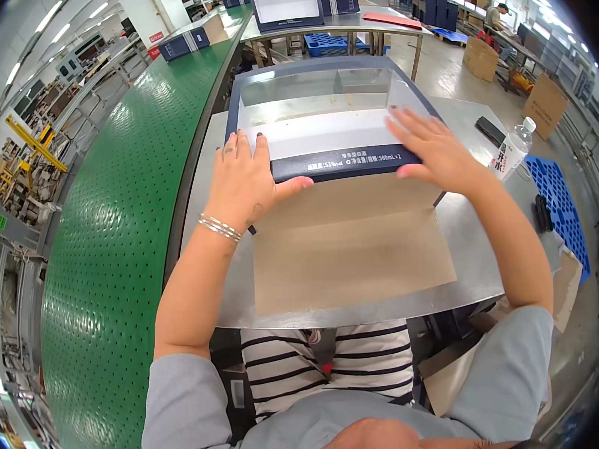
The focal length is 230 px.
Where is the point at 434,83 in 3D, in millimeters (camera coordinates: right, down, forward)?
(1509, -1549, 1842)

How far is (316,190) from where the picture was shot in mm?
431

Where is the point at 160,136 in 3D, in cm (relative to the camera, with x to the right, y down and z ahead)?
(-48.3, -31.5, 65.3)

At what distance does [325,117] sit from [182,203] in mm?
434

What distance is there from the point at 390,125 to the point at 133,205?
0.663 m

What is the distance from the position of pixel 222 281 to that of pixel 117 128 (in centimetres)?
107.0

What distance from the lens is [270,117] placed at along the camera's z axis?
602 mm

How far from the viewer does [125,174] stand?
60.4 centimetres

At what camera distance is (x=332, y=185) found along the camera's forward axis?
0.435 meters

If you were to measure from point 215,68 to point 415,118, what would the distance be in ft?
3.206

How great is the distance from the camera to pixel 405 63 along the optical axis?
2162 millimetres

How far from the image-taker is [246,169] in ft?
0.932

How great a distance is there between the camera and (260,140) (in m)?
0.332

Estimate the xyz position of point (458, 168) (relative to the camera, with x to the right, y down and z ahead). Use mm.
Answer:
(223, -79, 257)

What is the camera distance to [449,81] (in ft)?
5.967

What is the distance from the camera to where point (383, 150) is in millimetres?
306

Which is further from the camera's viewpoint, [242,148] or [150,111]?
[150,111]

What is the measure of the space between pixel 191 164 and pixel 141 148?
1.013 feet

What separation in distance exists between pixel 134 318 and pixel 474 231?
791 mm
